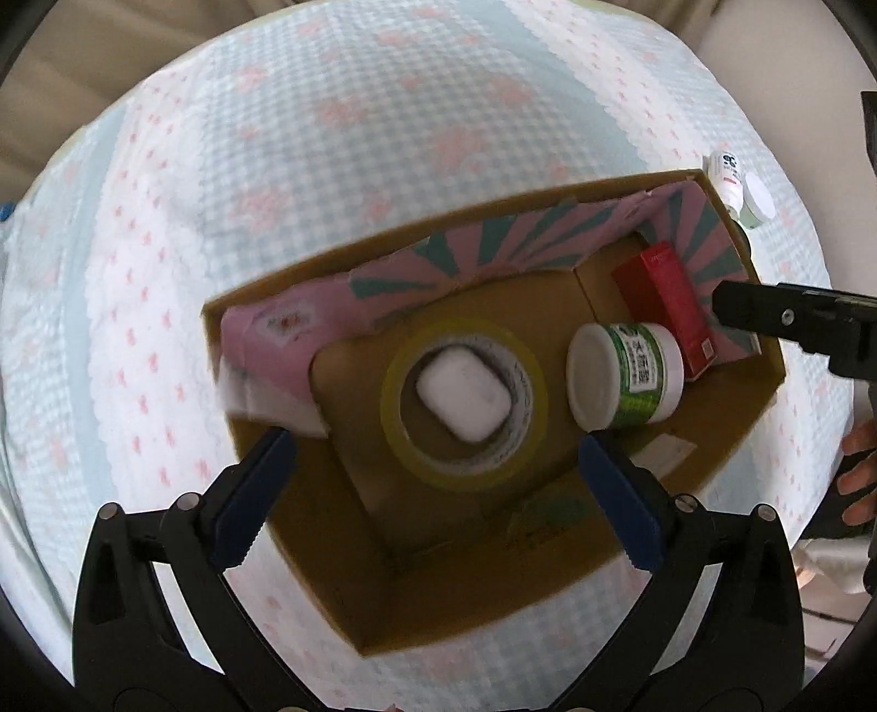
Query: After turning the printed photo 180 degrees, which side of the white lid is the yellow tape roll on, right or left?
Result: Right
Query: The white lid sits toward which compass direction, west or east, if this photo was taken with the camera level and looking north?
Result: East
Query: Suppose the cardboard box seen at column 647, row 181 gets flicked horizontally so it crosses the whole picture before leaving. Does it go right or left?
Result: Left
